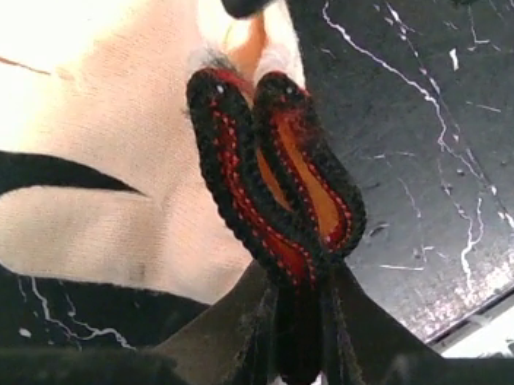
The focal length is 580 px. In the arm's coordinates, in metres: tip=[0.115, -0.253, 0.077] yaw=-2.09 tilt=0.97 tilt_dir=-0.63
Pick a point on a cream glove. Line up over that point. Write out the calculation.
Cream glove: at (76, 19)
Spot straight below the gripper: (273, 253)
Gap right in the picture ≈ -0.072 m
Gap up in the picture ≈ 0.082 m
Picture right, in the arm's axes = (cos(yaw), sin(yaw)) = (cos(-2.09), sin(-2.09)) = (-0.496, -0.868)
Picture up, in the arm's axes = (-sin(yaw), cos(yaw)) = (0.868, -0.496)
Move = gap right × picture right + gap up × picture up = -0.072 × (-0.496, -0.868) + 0.082 × (0.868, -0.496) = (0.107, 0.022) m
New position = tip + move = (0.115, -0.253) + (0.107, 0.022) = (0.222, -0.231) m
Length of the move = √(0.107² + 0.022²) = 0.109 m
Lined up before moving (within 0.02 m)? 0.109 ≥ 0.02, so no
